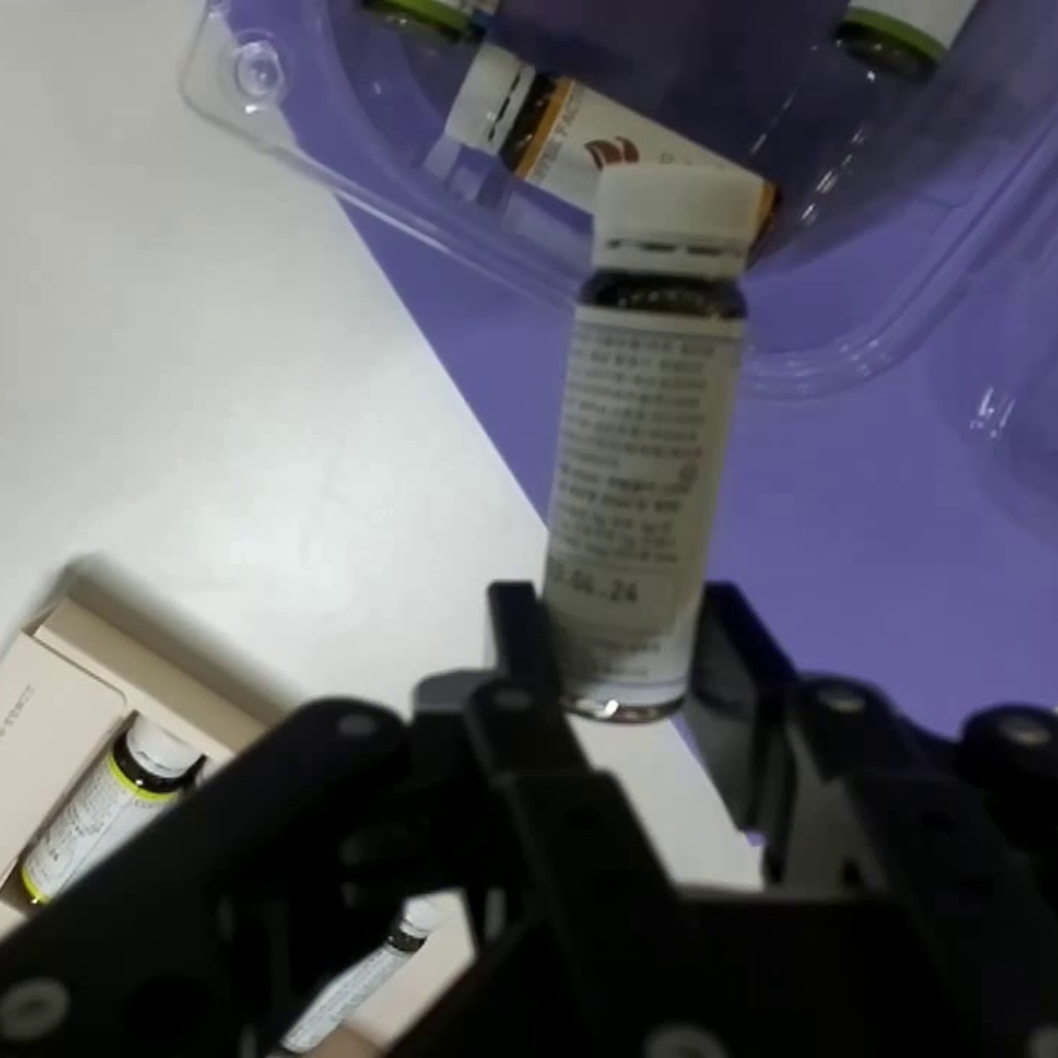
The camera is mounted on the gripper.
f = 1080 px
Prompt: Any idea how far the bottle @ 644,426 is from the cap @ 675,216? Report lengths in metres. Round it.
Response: 0.03 metres

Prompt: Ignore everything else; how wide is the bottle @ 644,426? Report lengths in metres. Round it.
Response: 0.02 metres

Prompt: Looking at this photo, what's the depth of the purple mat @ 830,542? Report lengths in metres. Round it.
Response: 0.30 metres

